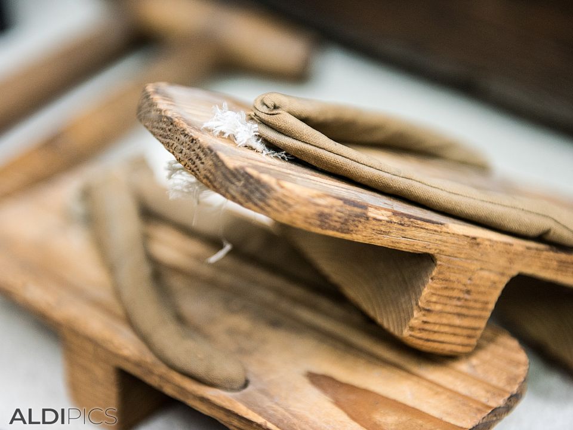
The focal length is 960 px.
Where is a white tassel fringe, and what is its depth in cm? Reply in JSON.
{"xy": [239, 131], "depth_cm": 33.1}
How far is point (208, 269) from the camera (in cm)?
42.2
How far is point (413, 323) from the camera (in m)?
0.35
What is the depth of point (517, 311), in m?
0.44
